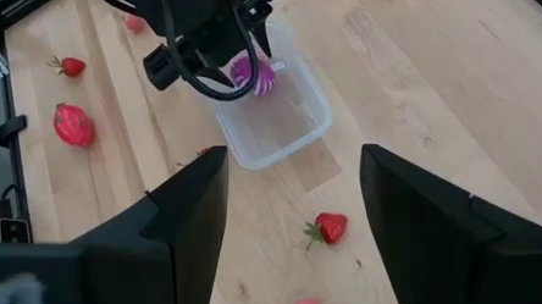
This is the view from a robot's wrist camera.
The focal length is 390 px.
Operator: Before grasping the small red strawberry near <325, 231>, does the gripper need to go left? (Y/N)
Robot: N
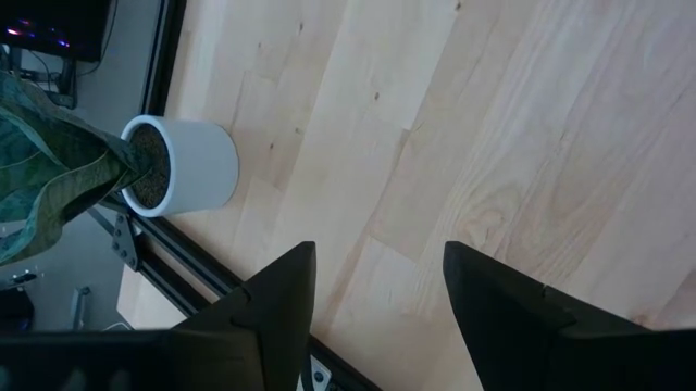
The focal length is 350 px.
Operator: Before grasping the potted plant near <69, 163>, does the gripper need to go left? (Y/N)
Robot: Y
